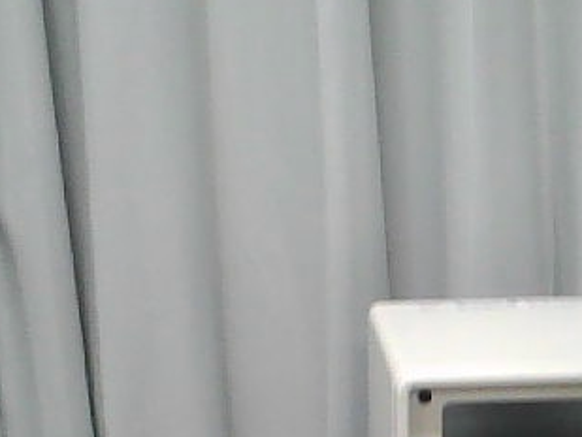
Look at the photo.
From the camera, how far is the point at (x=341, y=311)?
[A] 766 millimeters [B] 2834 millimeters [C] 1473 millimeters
[A] 766 millimeters
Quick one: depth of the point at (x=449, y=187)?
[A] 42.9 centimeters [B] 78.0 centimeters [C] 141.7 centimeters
[B] 78.0 centimeters
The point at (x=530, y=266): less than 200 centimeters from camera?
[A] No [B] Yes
[B] Yes
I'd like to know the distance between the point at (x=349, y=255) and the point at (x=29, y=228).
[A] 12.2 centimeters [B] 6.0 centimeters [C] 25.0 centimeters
[C] 25.0 centimeters
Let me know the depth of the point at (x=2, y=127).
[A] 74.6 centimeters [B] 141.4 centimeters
[A] 74.6 centimeters
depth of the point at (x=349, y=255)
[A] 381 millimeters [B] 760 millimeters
[B] 760 millimeters
